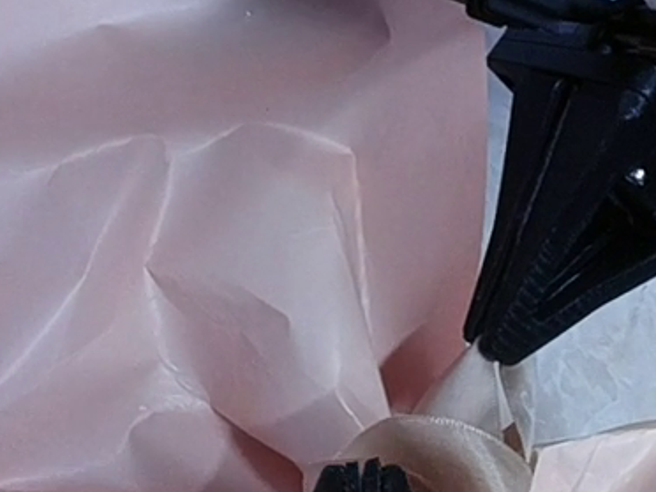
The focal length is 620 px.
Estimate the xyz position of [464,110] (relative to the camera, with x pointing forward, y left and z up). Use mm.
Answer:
(192, -44, 43)

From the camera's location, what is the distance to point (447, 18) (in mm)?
188

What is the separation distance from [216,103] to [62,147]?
4.9 cm

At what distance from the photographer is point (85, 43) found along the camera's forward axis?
15.5cm

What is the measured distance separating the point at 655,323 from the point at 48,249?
0.901 ft

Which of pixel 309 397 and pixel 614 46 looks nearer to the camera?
pixel 614 46

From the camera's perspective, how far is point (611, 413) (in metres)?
0.247

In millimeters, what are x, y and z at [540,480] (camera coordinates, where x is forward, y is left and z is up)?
(179, -65, -75)

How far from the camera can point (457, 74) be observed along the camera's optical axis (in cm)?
19.0

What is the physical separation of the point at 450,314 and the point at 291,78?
0.091 metres

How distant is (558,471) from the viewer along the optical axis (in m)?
0.180

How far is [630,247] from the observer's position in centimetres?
16.5

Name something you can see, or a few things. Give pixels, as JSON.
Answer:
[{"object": "ribbon", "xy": [448, 471]}]

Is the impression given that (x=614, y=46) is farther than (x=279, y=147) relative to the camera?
No

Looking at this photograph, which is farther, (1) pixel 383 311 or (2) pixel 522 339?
(1) pixel 383 311

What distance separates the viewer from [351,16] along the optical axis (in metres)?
0.189

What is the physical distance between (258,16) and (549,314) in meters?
0.121

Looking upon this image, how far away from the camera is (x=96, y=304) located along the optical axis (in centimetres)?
17.4
